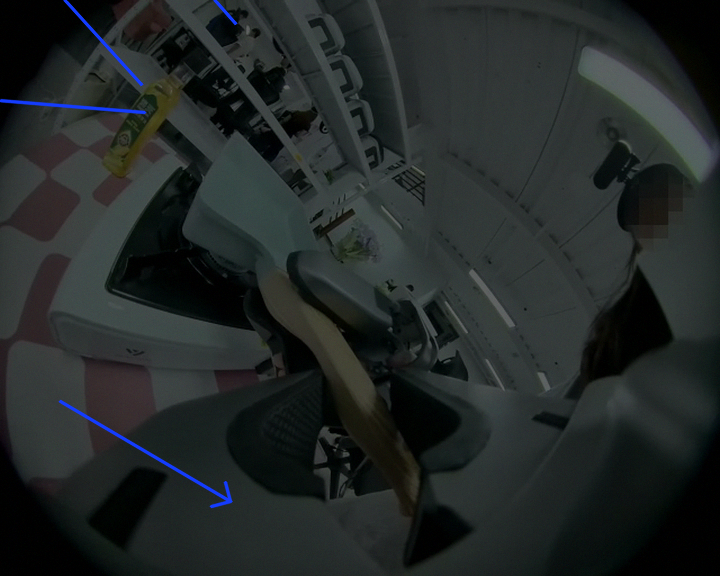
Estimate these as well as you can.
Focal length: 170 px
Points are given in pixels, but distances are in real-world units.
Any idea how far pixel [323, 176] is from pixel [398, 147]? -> 0.77 metres
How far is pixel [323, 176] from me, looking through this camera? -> 1.45 metres
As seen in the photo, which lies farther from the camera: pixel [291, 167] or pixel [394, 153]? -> Pixel [291, 167]
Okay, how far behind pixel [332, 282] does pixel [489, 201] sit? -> 1.81 metres
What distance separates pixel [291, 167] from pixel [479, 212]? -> 3.77 metres
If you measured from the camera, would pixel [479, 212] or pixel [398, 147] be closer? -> Pixel [398, 147]
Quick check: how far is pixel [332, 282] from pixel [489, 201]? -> 2.87 metres
